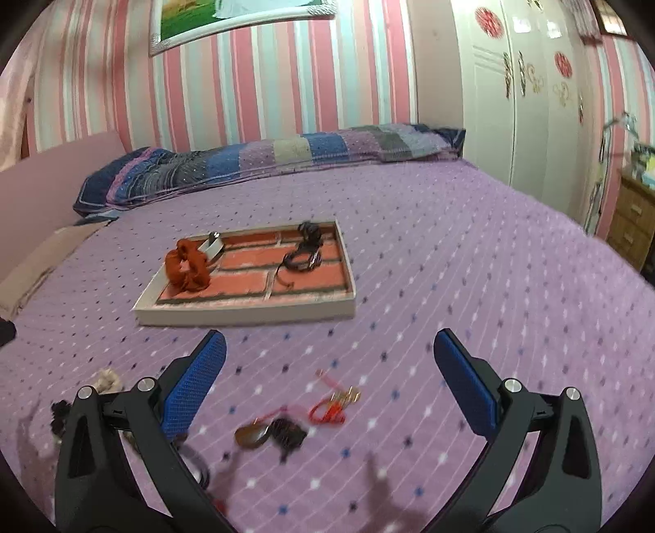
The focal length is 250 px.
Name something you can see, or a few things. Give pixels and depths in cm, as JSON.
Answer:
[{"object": "white watch", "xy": [213, 247], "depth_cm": 44.8}, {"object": "brown pendant", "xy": [251, 436], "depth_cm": 17.5}]

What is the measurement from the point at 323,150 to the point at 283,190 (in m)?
0.362

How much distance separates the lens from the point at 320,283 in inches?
15.03

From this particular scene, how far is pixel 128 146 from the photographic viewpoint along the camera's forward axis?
138.1 centimetres

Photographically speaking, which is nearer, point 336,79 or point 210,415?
point 210,415

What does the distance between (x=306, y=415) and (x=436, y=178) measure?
0.897 metres

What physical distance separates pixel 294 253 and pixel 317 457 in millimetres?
337

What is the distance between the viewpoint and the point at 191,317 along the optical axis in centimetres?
30.2

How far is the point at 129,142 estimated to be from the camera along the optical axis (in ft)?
4.492

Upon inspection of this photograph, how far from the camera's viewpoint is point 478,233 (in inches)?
18.38

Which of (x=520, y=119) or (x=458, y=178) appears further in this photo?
(x=520, y=119)

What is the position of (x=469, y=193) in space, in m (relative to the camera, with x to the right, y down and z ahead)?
(0.455, -0.216, 0.694)

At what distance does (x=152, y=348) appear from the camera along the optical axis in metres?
0.272

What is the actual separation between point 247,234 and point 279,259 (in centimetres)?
10.8

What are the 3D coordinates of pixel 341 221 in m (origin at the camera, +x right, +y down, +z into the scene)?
(0.034, -0.090, 0.569)

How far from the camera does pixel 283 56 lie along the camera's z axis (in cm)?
125.9

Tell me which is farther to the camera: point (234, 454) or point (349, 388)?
point (349, 388)

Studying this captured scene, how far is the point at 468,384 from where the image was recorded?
0.071 meters
